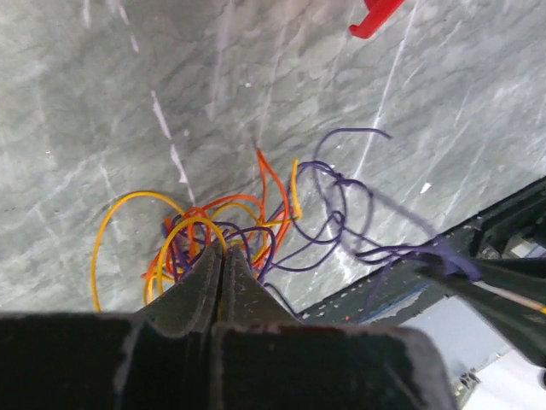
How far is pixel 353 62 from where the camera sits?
7.68 inches

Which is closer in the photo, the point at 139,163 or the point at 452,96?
the point at 139,163

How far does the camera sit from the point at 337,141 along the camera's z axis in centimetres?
22.1

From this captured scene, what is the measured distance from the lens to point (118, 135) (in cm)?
15.5

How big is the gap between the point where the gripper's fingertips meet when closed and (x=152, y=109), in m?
0.069

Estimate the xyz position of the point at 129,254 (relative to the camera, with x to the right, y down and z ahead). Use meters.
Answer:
(-0.077, 0.026, 0.192)

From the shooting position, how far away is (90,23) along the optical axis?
12.7 centimetres

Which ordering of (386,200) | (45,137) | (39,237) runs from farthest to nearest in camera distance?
1. (386,200)
2. (39,237)
3. (45,137)

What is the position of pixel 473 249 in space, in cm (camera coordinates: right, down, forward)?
(20.7, 4.7, 39.8)

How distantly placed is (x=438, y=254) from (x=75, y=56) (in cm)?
16.1

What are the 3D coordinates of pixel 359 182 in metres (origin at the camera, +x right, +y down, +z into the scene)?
(0.057, -0.015, 0.252)

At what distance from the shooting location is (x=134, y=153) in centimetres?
16.2

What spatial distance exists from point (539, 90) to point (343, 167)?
0.181 metres

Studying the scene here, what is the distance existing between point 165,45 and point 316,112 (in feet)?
0.290

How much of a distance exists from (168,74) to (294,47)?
6.1 cm

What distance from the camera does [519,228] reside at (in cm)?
40.5

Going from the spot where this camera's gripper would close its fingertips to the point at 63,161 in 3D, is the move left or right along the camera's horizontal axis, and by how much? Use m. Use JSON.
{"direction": "left", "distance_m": 0.070}

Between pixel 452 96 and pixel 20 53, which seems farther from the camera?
pixel 452 96

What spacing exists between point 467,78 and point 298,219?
5.56 inches

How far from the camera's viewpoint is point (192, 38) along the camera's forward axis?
0.485 ft

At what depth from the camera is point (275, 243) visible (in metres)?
0.226

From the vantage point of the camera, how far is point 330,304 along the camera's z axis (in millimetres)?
329

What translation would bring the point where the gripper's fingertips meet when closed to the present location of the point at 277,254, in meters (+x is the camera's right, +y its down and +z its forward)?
(0.021, 0.015, 0.106)

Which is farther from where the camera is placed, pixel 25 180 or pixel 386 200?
pixel 386 200

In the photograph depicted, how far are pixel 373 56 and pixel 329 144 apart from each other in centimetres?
5.2

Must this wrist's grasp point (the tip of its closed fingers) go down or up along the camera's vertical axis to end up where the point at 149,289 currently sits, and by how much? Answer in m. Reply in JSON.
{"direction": "down", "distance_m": 0.031}

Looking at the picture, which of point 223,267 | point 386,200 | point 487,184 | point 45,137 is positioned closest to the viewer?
point 223,267
